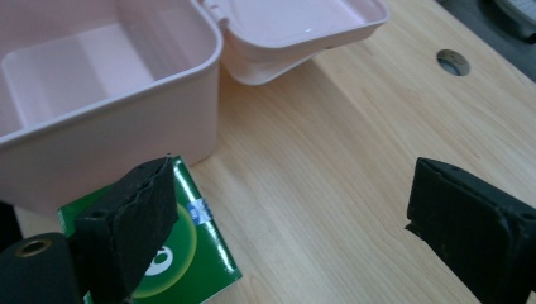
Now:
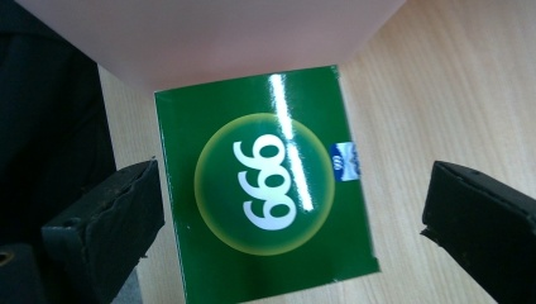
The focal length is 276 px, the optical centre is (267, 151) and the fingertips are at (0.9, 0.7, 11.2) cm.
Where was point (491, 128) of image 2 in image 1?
[332, 160]
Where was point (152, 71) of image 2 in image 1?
[53, 198]
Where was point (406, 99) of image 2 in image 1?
[267, 159]
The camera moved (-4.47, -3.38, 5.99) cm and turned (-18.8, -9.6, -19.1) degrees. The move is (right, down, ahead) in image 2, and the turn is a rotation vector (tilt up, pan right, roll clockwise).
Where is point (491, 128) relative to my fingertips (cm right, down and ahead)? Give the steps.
Same point in image 1: (332, 160)
Lens distortion: small
Without the rotation = (332, 160) rotated by (18.8, 9.6, 19.1) degrees = (394, 98)
Disparity in x = 394 - 491 = -97 px
Pixels from centre = 394 - 267 = 127 px
Depth = (focal length × move right - pixels from centre × move ahead) / disparity = (276 × (-4.47) - 127 × 5.99) / (-97) = (-1233.72 - 760.73) / (-97) = -1994.45 / (-97) = 20.6 cm
Right of the camera ≈ 16.9 cm
Down from the camera ≈ -1.7 cm
From the fingertips = (right, down, depth) - fingertips = (16.9, -1.7, 20.6) - (0.9, 0.7, 11.2) = (16.0, -2.4, 9.4) cm
Between the fingers? no
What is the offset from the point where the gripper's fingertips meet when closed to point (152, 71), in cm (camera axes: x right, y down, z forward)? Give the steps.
Same point in image 1: (53, 198)
Lens distortion: small
Without the rotation = (53, 198) rotated by (18.8, 9.6, 19.1) degrees = (124, 47)
Disparity in x = 124 - 152 = -28 px
Pixels from centre = 124 - 267 = -143 px
Depth = (focal length × move right - pixels from centre × move ahead) / disparity = (276 × (-4.47) - (-143) × 5.99) / (-28) = (-1233.72 - (-856.57)) / (-28) = -377.15 / (-28) = 13.5 cm
Right of the camera = (x - centre x) × depth / focal length = (152 - 267) × 13.5 / 276 = -5.6 cm
Down from the camera = (y - centre y) × depth / focal length = (71 - 151) × 13.5 / 276 = -3.9 cm
From the fingertips = (right, down, depth) - fingertips = (-5.6, -3.9, 13.5) - (0.9, 0.7, 11.2) = (-6.5, -4.6, 2.3) cm
Between the fingers? no
